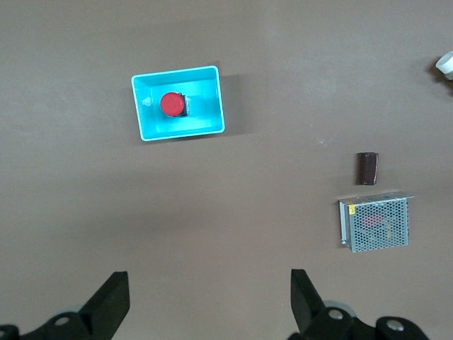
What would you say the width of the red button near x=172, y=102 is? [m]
0.038 meters

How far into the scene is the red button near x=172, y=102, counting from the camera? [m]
0.445 meters

